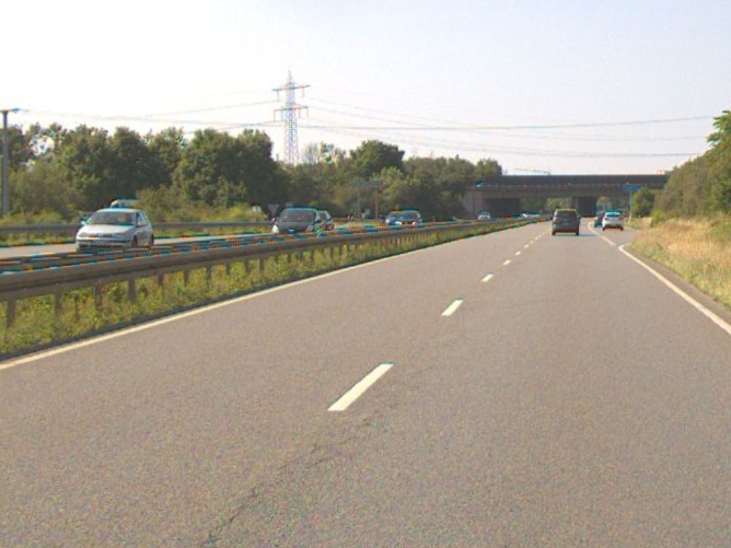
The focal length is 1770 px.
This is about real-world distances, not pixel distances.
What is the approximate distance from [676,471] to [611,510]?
1338 mm

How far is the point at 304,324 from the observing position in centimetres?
2334

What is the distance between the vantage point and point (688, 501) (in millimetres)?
9089

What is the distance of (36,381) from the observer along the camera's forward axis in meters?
16.0

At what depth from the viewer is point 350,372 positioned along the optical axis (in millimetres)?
16268

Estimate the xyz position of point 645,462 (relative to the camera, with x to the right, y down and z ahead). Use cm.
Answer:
(166, 107, 1047)

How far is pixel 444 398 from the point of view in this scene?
1412cm

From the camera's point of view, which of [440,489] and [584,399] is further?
[584,399]

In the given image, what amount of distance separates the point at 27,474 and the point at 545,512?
315 cm

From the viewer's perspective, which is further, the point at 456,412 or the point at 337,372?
the point at 337,372

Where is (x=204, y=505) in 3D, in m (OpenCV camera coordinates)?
(-0.79, 1.10, 9.09)

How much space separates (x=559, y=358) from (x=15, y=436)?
278 inches

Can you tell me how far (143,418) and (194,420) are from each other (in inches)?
15.1

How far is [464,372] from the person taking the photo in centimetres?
1639

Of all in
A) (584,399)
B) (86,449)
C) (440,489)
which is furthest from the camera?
(584,399)

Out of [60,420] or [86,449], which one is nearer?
[86,449]

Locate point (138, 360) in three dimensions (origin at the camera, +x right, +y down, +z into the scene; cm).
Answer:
(-220, 81, 1791)

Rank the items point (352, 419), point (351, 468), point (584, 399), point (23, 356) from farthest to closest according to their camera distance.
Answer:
1. point (23, 356)
2. point (584, 399)
3. point (352, 419)
4. point (351, 468)

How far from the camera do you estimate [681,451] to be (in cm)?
1099

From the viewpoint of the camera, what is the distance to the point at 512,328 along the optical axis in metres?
22.2

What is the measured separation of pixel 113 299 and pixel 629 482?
752 inches

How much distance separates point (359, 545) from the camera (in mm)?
8126

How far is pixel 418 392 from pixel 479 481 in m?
4.74
